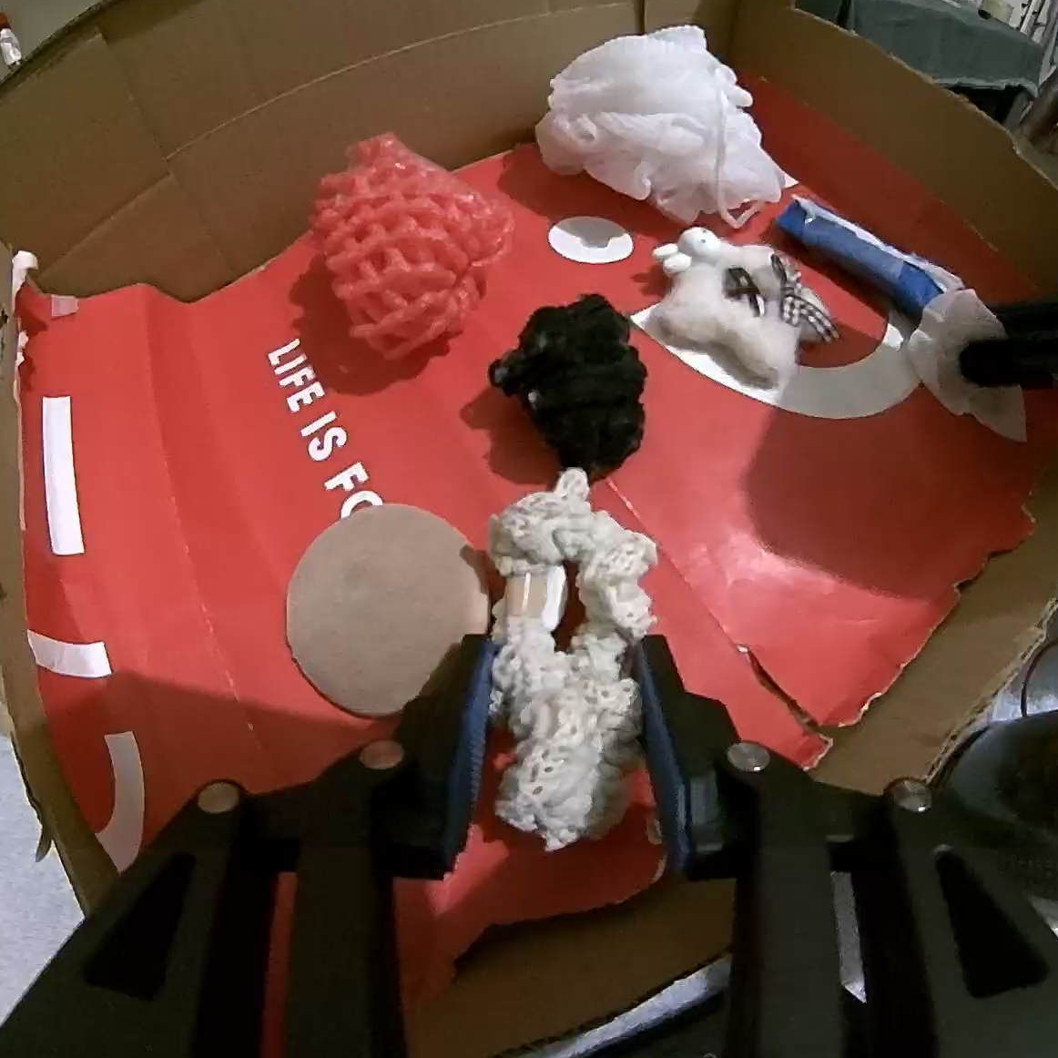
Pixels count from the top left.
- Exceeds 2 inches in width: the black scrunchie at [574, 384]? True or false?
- False.
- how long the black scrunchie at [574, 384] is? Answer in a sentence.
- The physical length of the black scrunchie at [574, 384] comes to roughly 1.7 inches.
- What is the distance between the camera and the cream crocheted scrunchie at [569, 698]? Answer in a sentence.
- From where the picture was taken, the cream crocheted scrunchie at [569, 698] is about 3.7 inches away.
